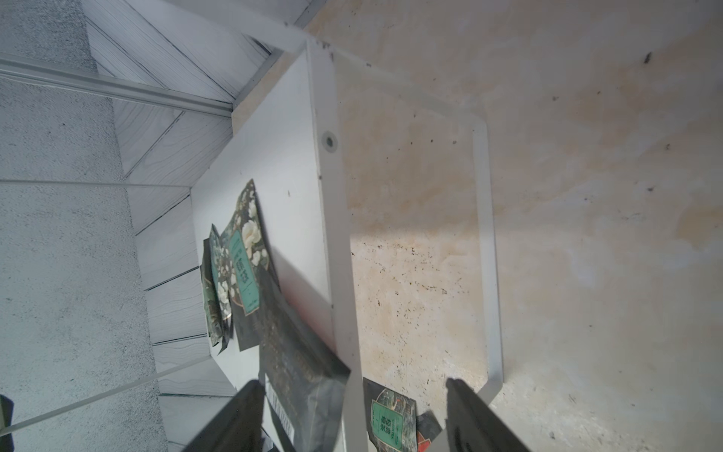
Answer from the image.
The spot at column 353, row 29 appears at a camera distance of 12 inches.
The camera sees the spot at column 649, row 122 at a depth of 5 inches.
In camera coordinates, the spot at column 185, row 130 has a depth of 25 inches.
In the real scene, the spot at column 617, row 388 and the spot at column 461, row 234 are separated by 5 inches, point to point.
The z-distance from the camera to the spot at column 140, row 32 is 16 inches.
